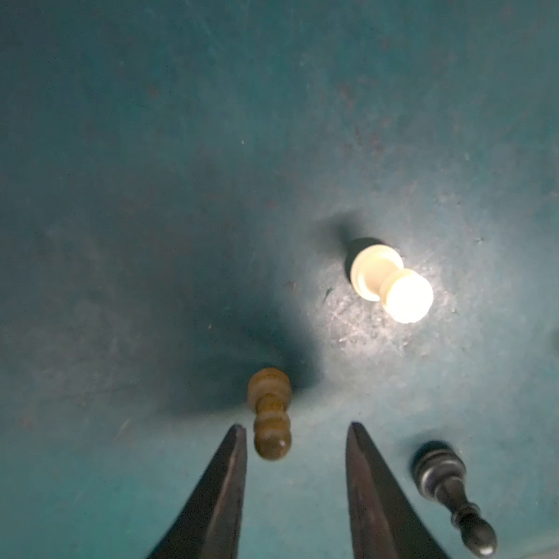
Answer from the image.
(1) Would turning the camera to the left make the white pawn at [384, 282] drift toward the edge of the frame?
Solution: Yes
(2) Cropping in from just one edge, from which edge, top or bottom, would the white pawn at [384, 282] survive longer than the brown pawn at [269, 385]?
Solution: Bottom
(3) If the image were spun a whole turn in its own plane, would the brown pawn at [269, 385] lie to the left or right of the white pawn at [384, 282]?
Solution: Left
